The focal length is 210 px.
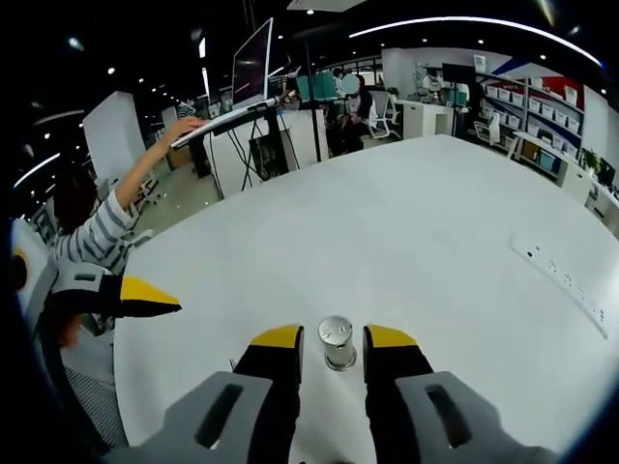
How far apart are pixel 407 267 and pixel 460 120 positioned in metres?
4.18

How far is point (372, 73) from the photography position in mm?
4091

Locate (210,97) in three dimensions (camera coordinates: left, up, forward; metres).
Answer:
(2.416, 3.025, 3.187)

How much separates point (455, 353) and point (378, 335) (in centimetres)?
10.7

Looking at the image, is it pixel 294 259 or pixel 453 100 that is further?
pixel 453 100

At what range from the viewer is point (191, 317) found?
182mm

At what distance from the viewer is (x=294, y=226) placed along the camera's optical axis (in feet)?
0.95

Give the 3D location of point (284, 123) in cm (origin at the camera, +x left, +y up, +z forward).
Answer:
(33.4, 102.8, 164.0)

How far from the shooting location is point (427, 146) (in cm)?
54.9

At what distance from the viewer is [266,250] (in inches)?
10.02

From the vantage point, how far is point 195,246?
0.28m

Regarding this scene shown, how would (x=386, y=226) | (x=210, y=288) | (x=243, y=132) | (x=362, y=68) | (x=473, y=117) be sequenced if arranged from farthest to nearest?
1. (x=362, y=68)
2. (x=473, y=117)
3. (x=243, y=132)
4. (x=386, y=226)
5. (x=210, y=288)

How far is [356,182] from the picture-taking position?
0.38 meters

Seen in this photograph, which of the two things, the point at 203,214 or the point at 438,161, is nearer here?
the point at 203,214

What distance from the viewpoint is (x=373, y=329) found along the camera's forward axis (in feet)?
0.32

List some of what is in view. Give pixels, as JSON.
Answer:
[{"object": "white power strip", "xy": [565, 281]}, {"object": "monitor", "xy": [250, 64]}]

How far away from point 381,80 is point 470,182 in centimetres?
572.4

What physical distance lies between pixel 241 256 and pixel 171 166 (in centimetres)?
511.9
